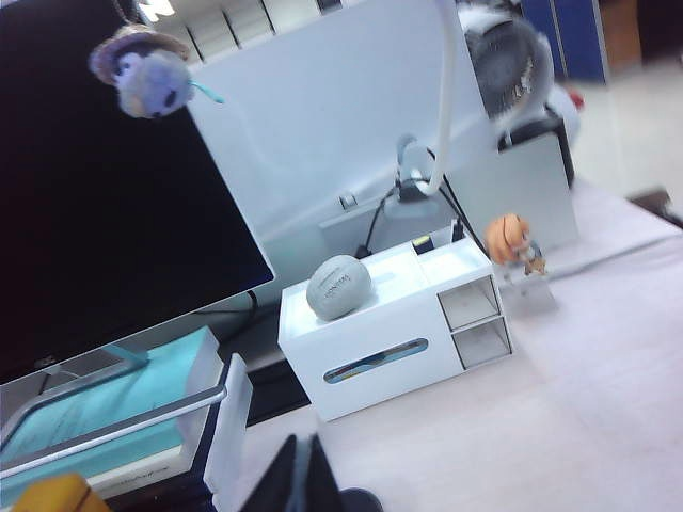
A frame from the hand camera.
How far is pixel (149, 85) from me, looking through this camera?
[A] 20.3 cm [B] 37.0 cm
B
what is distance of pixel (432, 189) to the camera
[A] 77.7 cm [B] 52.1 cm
B
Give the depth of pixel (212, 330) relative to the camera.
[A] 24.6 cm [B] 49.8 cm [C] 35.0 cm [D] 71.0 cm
D
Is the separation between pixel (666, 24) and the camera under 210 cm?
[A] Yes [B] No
B
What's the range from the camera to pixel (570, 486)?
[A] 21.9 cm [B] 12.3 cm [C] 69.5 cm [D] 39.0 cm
D
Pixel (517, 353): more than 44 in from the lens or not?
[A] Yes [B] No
B
